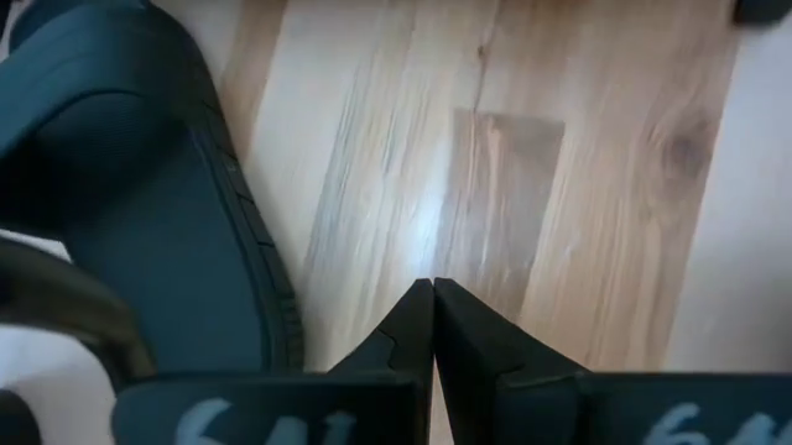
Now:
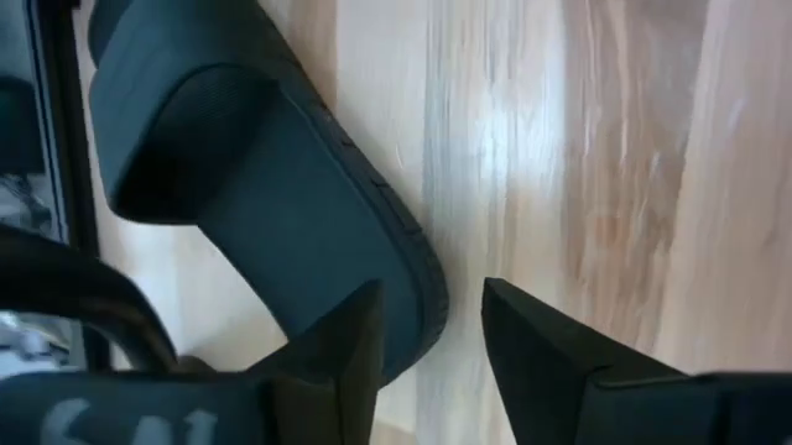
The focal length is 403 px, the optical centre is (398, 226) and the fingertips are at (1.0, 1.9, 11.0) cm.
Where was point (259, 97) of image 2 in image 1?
[165, 132]
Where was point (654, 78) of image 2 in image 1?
[514, 202]
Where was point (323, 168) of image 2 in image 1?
[211, 213]
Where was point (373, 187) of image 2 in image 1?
[254, 242]
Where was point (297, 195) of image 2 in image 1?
[178, 234]
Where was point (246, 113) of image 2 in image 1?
[147, 143]
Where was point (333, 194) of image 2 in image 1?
[213, 241]
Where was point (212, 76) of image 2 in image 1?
[119, 99]
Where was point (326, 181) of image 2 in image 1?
[210, 226]
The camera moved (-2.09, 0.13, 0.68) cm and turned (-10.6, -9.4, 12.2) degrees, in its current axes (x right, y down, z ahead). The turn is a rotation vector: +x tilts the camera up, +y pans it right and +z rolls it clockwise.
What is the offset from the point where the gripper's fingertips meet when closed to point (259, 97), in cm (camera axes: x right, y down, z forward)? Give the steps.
Same point in image 1: (165, 132)
Lens distortion: small
With the camera's turn undone = (165, 132) rotated by (10.6, 9.4, -12.2) degrees = (216, 105)
Disparity in x = 216 - 259 = -43 px
Pixels from centre = 216 - 398 = -182 px
Depth = (focal length × move right - pixels from centre × move ahead) / disparity = (403 × (-2.09) - (-182) × 0.68) / (-43) = (-842.27 - (-123.76)) / (-43) = -718.51 / (-43) = 16.7 cm
Right of the camera = (x - centre x) × depth / focal length = (259 - 398) × 16.7 / 403 = -5.8 cm
Down from the camera = (y - centre y) × depth / focal length = (97 - 226) × 16.7 / 403 = -5.3 cm
From the fingertips = (right, down, depth) - fingertips = (-5.8, -5.3, 16.7) - (1.0, 1.9, 11.0) = (-6.8, -7.2, 5.7) cm
Between the fingers? no
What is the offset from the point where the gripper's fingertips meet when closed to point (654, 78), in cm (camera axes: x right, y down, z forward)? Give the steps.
Same point in image 1: (514, 202)
Lens distortion: small
With the camera's turn undone = (514, 202) rotated by (10.6, 9.4, -12.2) degrees = (578, 87)
Disparity in x = 578 - 654 = -76 px
Pixels from centre = 578 - 398 = 180 px
Depth = (focal length × move right - pixels from centre × move ahead) / disparity = (403 × (-2.09) - 180 × 0.68) / (-76) = (-842.27 - 122.4) / (-76) = -964.67 / (-76) = 12.7 cm
Right of the camera = (x - centre x) × depth / focal length = (654 - 398) × 12.7 / 403 = 8.1 cm
Down from the camera = (y - centre y) × depth / focal length = (78 - 226) × 12.7 / 403 = -4.7 cm
From the fingertips = (right, down, depth) - fingertips = (8.1, -4.7, 12.7) - (1.0, 1.9, 11.0) = (7.1, -6.6, 1.7) cm
Between the fingers? no
